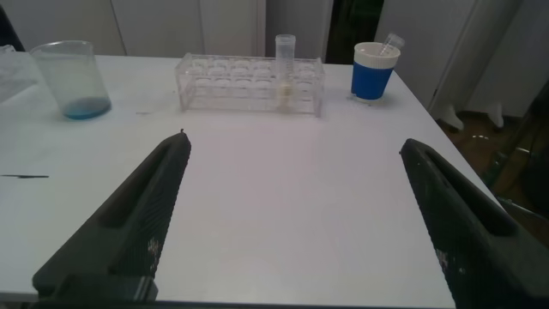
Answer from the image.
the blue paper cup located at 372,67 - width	6.2 cm
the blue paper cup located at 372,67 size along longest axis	10.2 cm
